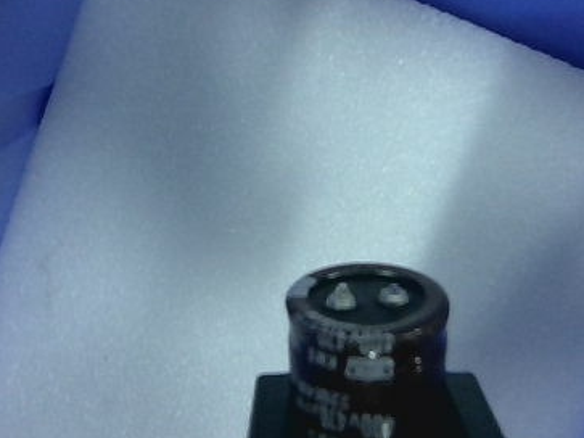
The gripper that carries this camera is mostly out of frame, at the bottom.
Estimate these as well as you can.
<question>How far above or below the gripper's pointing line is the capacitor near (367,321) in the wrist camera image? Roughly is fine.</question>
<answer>up: 1 inch</answer>
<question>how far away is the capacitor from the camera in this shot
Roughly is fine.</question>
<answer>6 inches</answer>
